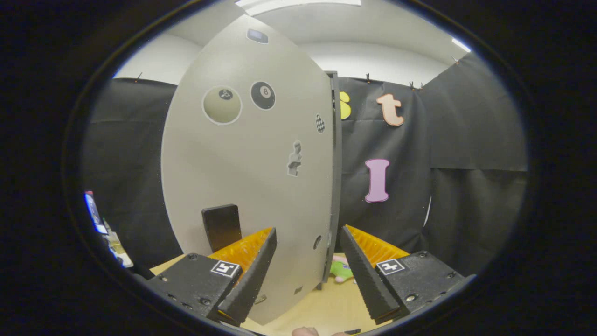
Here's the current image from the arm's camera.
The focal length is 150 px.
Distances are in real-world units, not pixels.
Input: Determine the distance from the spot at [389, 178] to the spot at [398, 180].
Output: 6.5 centimeters
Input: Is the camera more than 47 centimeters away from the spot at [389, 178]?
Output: yes
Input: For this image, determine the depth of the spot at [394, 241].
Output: 80.6 centimeters
